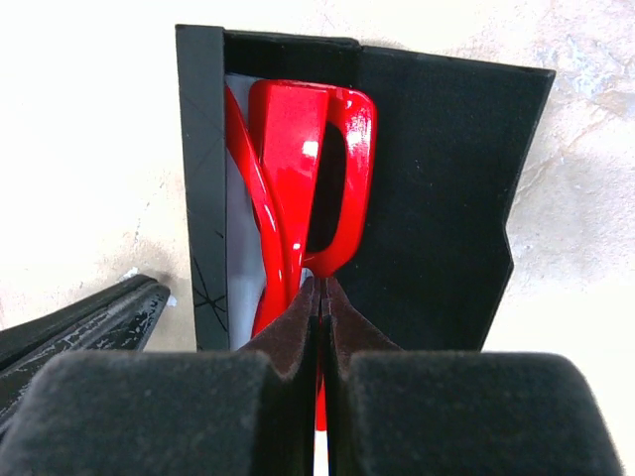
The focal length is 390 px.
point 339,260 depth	0.136 metres
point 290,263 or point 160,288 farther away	point 160,288
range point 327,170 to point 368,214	0.027 metres
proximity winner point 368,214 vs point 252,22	point 252,22
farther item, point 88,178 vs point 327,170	point 88,178
